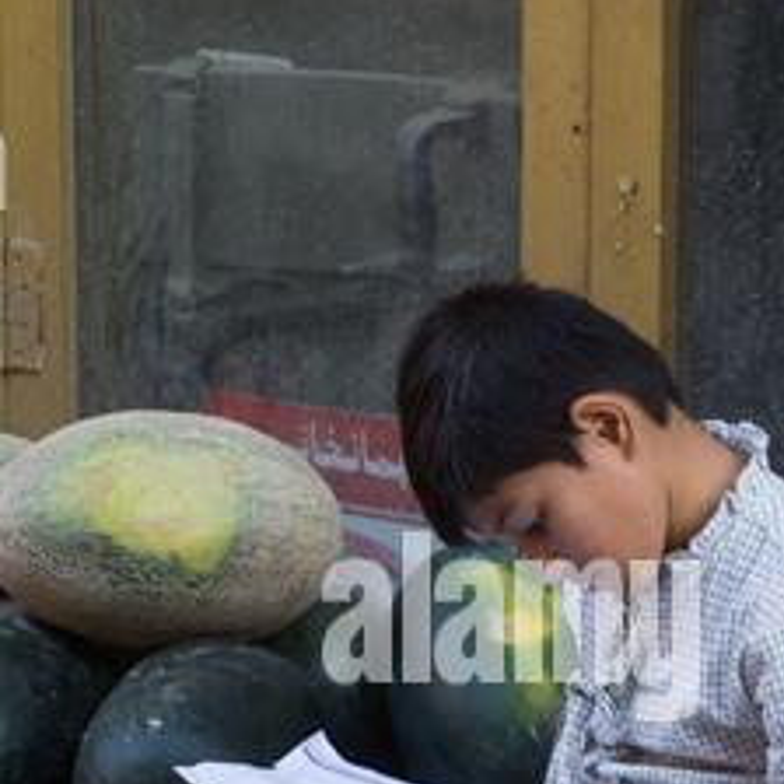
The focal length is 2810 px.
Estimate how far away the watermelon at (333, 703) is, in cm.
446.5
